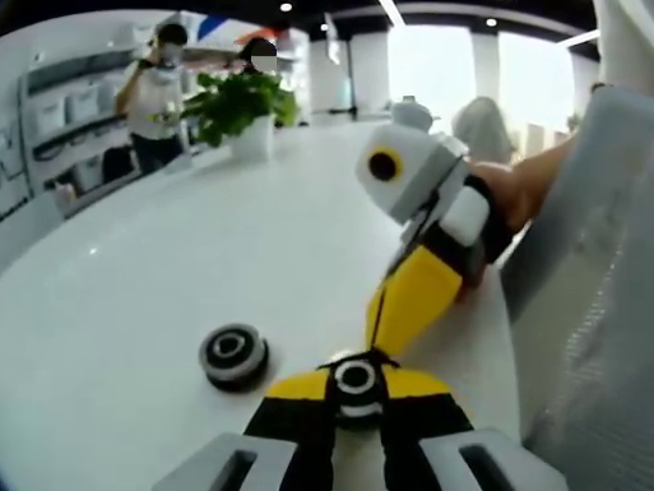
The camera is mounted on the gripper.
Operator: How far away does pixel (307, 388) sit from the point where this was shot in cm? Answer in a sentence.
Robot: The camera's distance to pixel (307, 388) comes out to 9 cm.
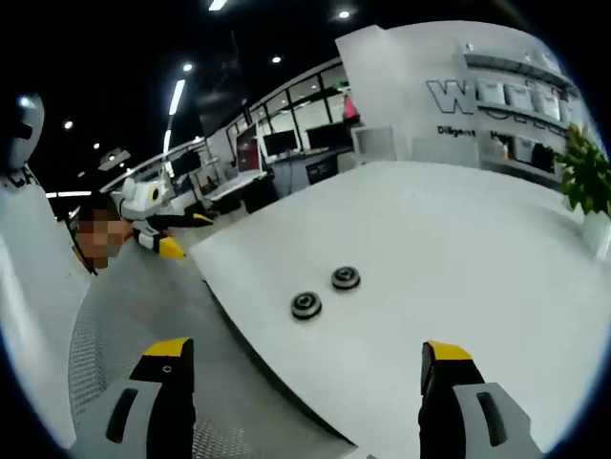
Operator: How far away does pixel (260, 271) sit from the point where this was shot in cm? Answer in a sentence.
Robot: The camera's distance to pixel (260, 271) comes out to 39 cm.
